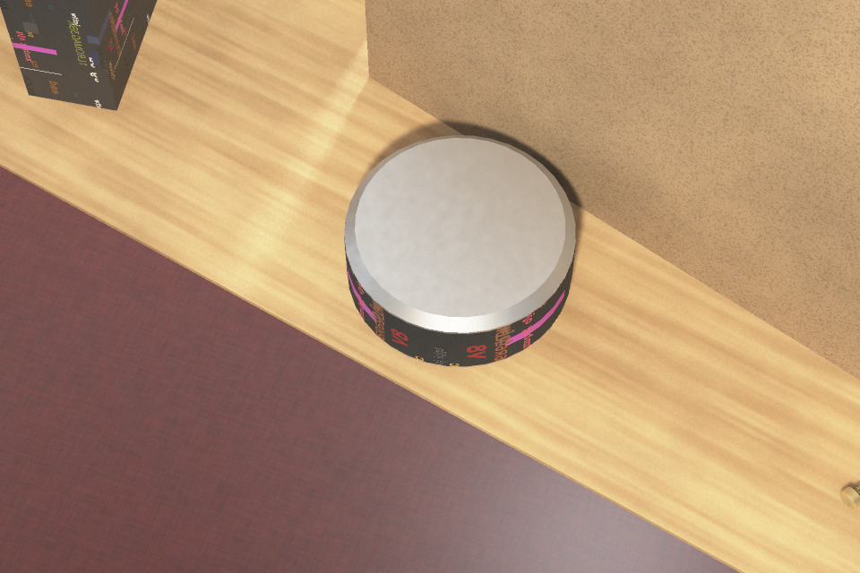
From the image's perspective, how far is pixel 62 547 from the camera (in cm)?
166.2

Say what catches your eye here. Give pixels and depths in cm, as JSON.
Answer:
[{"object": "can", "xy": [460, 251], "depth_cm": 68.6}]

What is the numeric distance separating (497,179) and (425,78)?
2.45 inches

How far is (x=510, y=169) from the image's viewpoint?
2.309ft

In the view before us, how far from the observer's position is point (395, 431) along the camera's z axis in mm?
1716

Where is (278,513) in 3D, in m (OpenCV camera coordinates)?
(-0.134, 0.201, 1.677)

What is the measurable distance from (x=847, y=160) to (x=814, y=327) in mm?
102

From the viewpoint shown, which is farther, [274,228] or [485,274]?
[274,228]

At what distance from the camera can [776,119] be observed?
0.614m

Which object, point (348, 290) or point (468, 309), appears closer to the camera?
point (468, 309)

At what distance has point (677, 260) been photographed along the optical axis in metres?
0.719

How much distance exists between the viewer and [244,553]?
165.8cm

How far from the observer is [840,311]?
2.207 ft

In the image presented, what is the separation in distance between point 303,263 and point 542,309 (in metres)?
0.100

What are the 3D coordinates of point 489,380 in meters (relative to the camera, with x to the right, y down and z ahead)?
(0.022, 0.035, 0.700)

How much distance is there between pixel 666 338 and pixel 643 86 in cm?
10.7

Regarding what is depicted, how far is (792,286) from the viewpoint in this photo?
68.1cm
